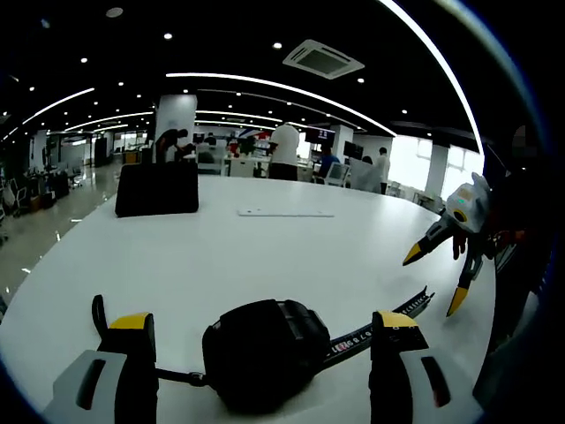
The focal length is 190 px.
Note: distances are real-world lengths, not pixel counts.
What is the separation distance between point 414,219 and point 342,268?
0.695 metres

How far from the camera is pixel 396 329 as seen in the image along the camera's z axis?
6.7 cm

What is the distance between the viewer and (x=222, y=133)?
495.4 centimetres

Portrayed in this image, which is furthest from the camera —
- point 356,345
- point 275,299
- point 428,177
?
point 428,177

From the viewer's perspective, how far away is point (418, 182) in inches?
163.69

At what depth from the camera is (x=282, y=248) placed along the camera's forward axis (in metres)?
0.327

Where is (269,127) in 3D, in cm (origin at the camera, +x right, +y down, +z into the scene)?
(-8.7, -280.0, 502.8)

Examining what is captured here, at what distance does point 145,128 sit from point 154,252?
6190 millimetres

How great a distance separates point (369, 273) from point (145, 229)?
1.402 feet

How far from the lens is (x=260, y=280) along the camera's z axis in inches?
9.54

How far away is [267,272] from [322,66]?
3.187m

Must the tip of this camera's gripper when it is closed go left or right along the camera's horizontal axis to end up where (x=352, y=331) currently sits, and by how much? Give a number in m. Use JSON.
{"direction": "right", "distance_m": 0.086}

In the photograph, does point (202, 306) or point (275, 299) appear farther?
point (275, 299)

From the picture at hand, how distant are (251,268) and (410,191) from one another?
557.8 centimetres

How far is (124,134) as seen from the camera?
3920mm

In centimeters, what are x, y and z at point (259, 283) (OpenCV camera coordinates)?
(-1.8, 8.0, 23.7)

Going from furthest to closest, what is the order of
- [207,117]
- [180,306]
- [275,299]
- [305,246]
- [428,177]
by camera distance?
[207,117] > [428,177] > [305,246] > [275,299] > [180,306]

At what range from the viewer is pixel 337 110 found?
4.509 meters

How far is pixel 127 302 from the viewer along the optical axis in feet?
0.510

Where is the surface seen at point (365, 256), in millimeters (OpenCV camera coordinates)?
(186, 68, 336)

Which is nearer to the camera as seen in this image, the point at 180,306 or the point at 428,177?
the point at 180,306

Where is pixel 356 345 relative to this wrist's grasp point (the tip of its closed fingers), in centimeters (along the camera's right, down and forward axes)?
(8.5, 7.2, 3.7)

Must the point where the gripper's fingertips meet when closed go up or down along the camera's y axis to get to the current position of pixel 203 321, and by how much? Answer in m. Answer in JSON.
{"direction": "down", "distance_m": 0.045}

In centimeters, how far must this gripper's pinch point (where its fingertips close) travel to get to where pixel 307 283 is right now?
14.1

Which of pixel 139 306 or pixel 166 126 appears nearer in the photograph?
pixel 139 306

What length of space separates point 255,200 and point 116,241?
407mm

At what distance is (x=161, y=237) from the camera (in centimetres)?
29.8
